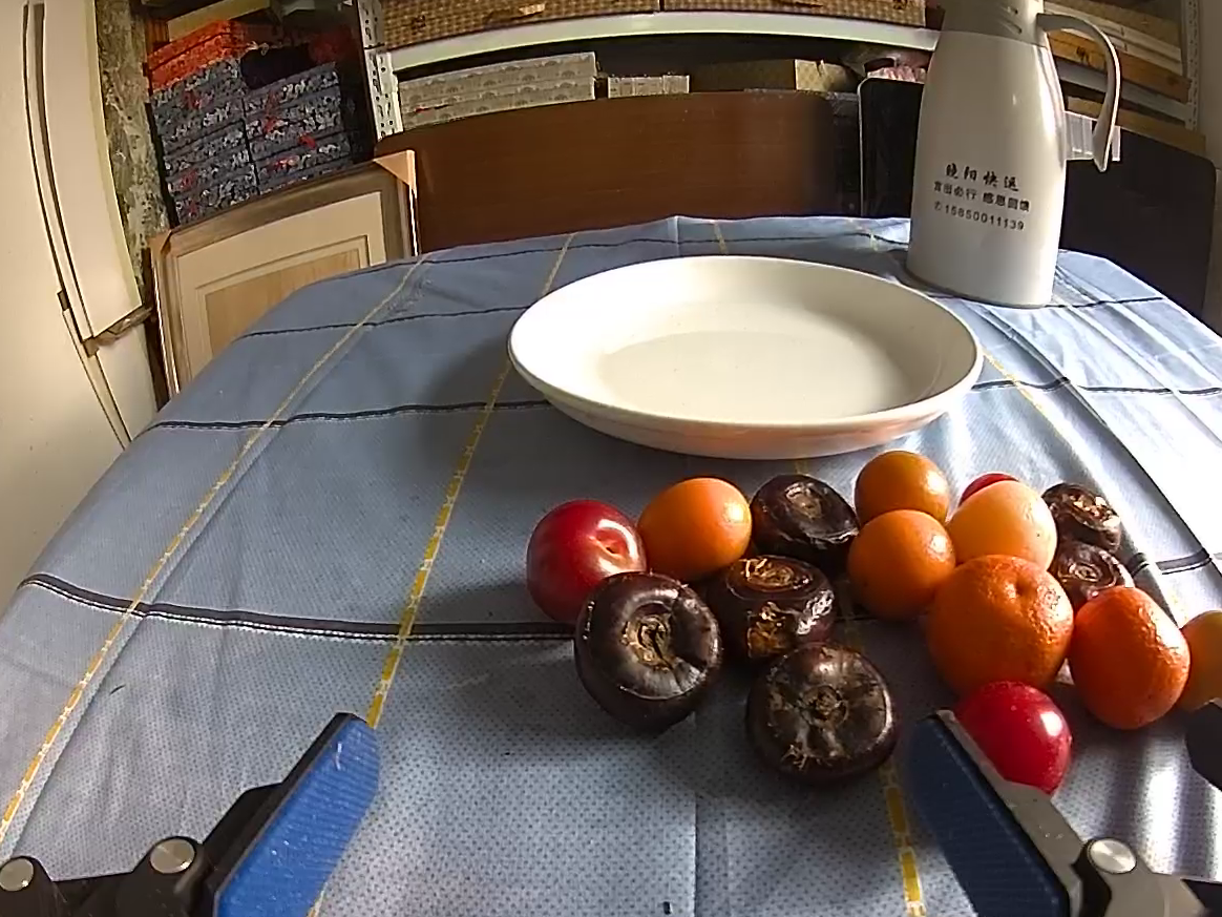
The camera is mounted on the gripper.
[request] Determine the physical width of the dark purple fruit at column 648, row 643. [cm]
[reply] 4.2 cm.
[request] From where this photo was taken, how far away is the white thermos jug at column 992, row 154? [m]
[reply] 0.388 m.
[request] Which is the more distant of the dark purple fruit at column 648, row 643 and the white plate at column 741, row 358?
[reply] The white plate.
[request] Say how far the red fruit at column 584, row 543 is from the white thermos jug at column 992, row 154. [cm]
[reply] 46.2 cm.
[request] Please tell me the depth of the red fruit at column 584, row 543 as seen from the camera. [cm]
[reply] 20.3 cm.
